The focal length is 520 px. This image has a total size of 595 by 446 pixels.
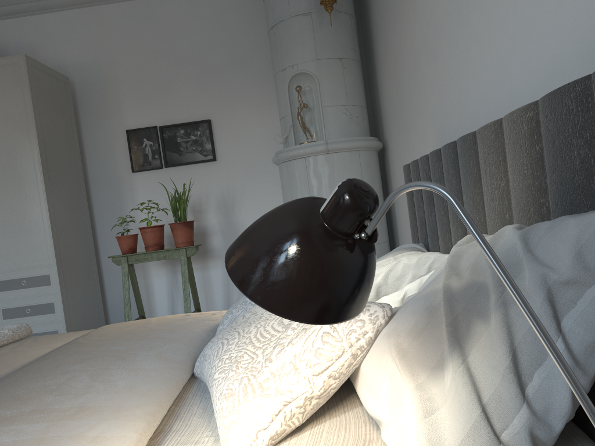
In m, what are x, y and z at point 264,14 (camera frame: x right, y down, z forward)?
(-0.26, -1.71, 4.05)

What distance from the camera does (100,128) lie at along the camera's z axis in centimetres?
414

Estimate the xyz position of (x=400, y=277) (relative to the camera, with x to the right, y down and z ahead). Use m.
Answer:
(0.25, 0.11, 1.26)

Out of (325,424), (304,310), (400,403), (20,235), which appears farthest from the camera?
(20,235)

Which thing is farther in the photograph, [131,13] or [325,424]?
[131,13]

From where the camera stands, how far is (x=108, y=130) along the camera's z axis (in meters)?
4.14

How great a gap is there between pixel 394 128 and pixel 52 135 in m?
2.36

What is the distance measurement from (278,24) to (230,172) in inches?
47.6

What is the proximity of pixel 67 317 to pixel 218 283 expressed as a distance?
3.79 feet

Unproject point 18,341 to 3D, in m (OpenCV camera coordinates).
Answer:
(-1.13, 0.44, 2.09)

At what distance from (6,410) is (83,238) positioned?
307 centimetres

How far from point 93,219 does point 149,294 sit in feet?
2.49

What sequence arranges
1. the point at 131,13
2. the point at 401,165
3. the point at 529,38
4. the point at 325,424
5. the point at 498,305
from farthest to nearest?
the point at 131,13 → the point at 401,165 → the point at 529,38 → the point at 325,424 → the point at 498,305

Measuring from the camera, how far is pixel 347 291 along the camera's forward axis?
48 cm

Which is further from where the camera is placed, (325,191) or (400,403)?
(325,191)

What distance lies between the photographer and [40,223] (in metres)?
3.43

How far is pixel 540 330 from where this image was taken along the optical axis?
36 cm

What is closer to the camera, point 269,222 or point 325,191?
point 269,222

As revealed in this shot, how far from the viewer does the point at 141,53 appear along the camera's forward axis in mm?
4098

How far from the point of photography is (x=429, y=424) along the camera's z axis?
664 millimetres

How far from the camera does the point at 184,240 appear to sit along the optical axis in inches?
143

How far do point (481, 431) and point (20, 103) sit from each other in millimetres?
3622

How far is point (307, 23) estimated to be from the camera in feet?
10.9
